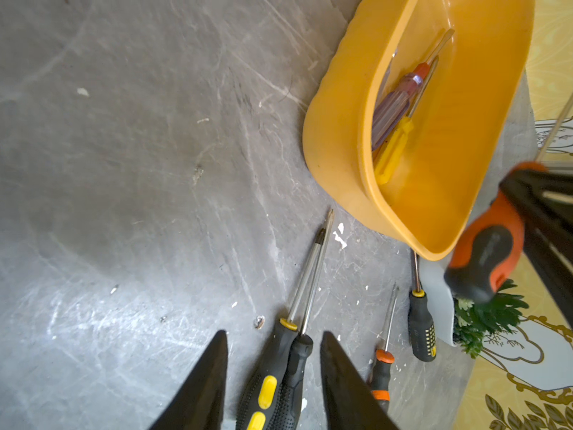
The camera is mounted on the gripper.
| the yellow-and-black screwdriver at 258,400 sideways distance from gripper (cm; positive means right) | -1 |
| Wrist-cam up/down from the gripper's centerline toward the yellow-and-black screwdriver at 258,400 | down |
| gripper advance to level with the yellow-and-black screwdriver at 258,400 (cm) | 3 |
